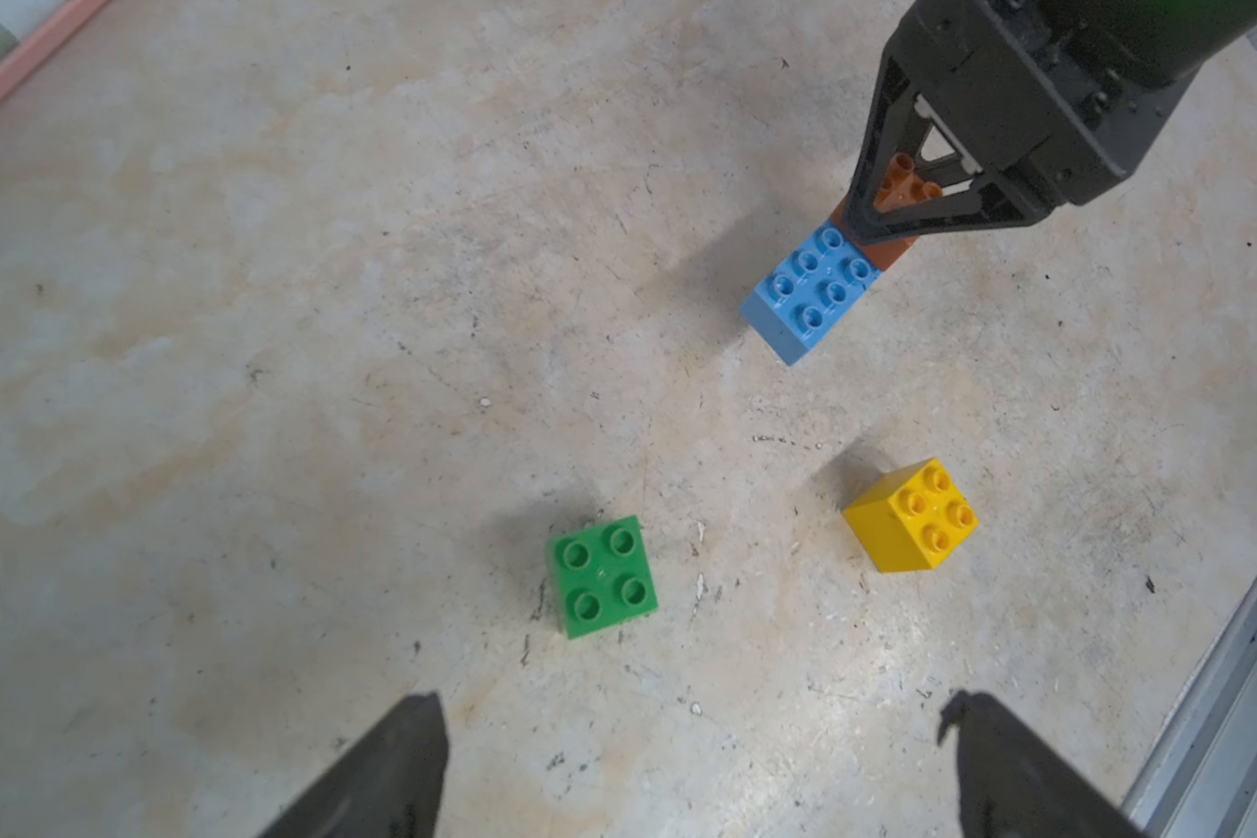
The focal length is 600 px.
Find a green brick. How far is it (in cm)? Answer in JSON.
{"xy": [603, 576], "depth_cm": 20.2}
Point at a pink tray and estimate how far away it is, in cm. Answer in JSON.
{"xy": [73, 21], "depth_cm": 23.7}
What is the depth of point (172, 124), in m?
0.244
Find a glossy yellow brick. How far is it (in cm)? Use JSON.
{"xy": [912, 516], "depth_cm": 24.0}
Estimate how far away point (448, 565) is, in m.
0.225
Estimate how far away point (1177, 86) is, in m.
0.151
